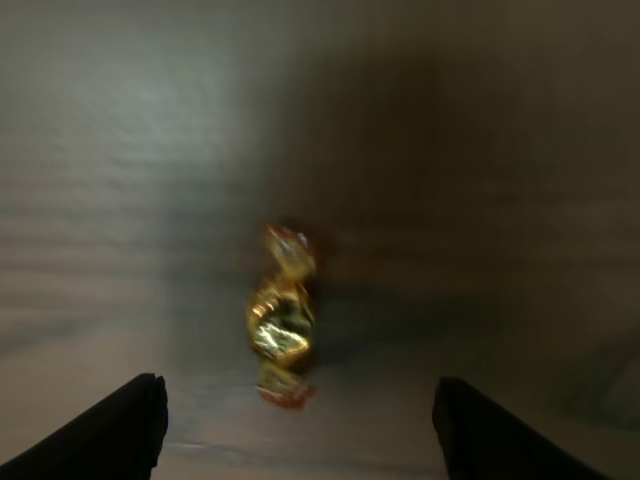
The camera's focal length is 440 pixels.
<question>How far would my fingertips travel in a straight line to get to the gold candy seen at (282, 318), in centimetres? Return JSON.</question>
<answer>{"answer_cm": 3.1}</answer>
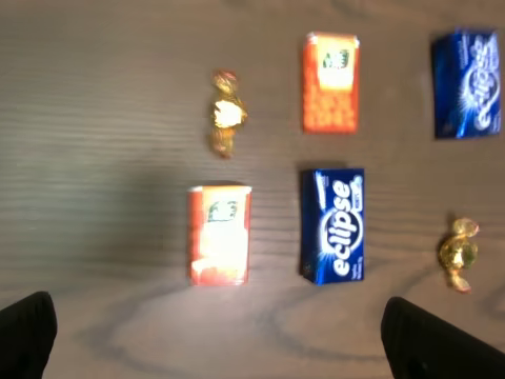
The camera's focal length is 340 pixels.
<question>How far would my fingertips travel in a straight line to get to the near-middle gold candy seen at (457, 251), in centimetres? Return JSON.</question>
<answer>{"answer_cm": 26.0}</answer>
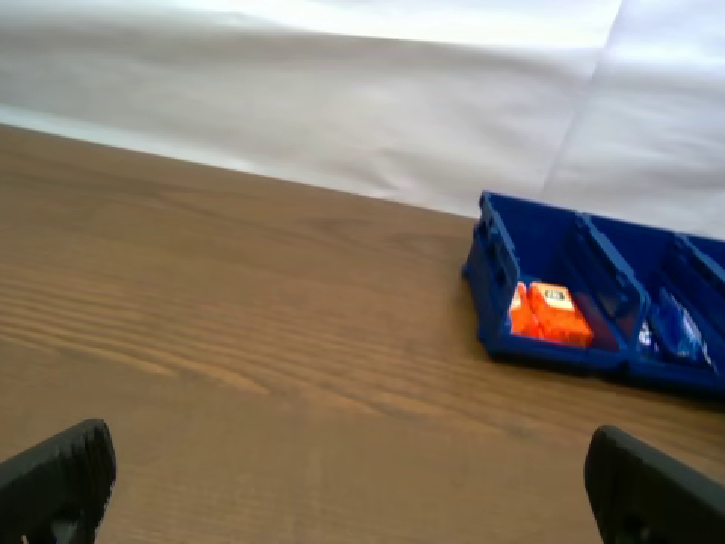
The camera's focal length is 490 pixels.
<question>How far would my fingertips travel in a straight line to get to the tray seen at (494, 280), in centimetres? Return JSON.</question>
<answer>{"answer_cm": 33.0}</answer>
